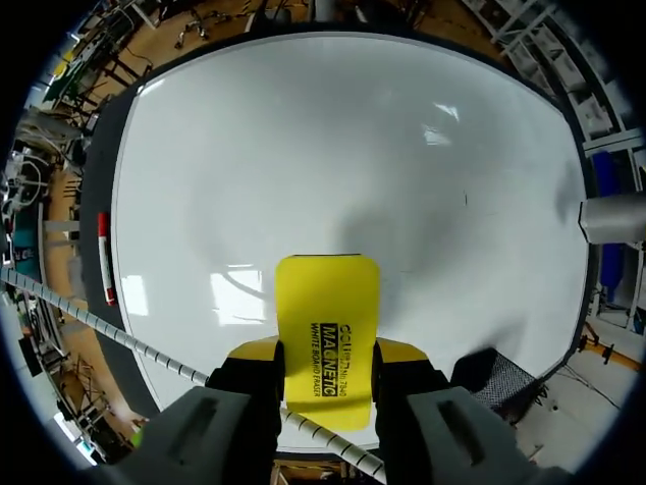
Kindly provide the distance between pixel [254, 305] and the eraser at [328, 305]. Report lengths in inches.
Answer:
Approximately 4.9 inches
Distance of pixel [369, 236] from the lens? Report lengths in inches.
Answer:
Approximately 7.5 inches
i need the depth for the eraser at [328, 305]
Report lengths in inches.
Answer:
Approximately 3.7 inches
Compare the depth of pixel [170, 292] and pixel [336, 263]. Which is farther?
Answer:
Pixel [170, 292]
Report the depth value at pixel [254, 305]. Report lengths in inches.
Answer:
Approximately 7.6 inches
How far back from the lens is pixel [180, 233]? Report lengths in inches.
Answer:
Approximately 7.6 inches
